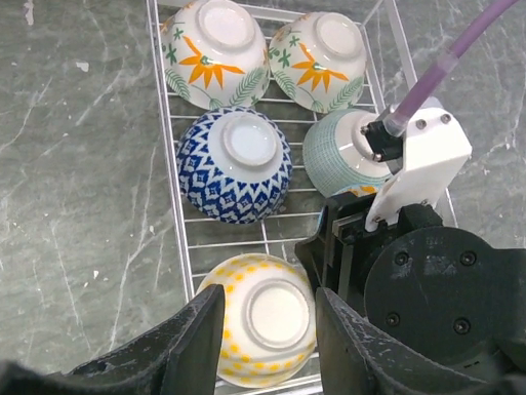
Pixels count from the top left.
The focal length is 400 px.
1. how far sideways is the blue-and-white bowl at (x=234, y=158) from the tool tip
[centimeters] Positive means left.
3.6
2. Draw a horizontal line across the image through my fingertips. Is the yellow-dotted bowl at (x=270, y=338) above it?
nope
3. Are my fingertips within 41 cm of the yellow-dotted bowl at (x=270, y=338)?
yep
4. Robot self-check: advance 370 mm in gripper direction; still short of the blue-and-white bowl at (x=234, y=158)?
nope
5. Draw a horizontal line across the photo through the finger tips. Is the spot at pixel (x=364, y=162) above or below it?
above
